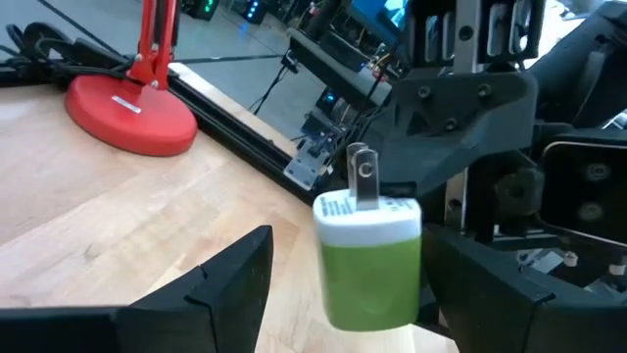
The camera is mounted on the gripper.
how much do we translate the arm in the plane at right angles to the fingers to target the metal prong located at (x=366, y=157)
(in mm) Roughly is fine. Say it as you would aloud.
right four millimetres / up thirty-one millimetres
